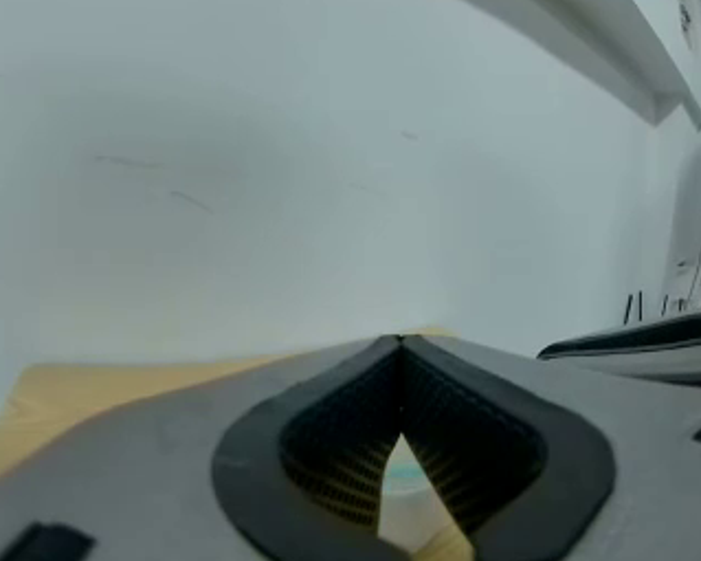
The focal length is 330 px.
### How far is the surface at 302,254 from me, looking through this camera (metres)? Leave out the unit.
0.445

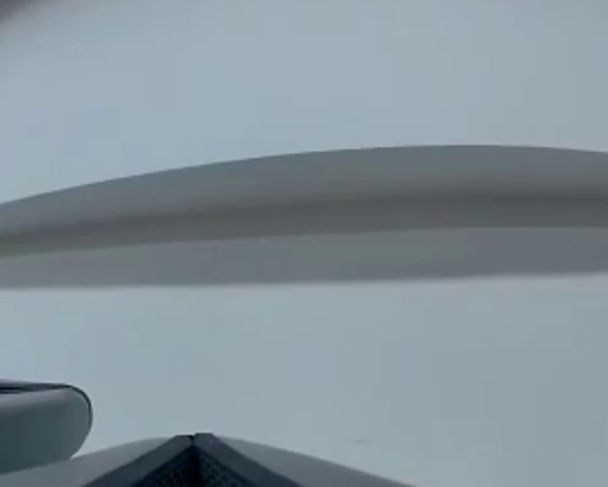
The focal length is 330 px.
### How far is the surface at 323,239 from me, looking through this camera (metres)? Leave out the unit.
0.641

